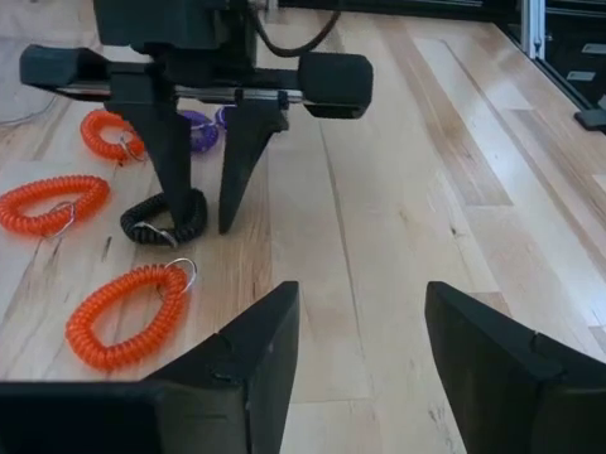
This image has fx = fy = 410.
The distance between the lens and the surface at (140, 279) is 224mm.
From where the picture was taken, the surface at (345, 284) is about 241mm away.
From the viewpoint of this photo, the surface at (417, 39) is 507mm away.
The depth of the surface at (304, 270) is 246mm.
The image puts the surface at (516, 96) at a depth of 424mm.
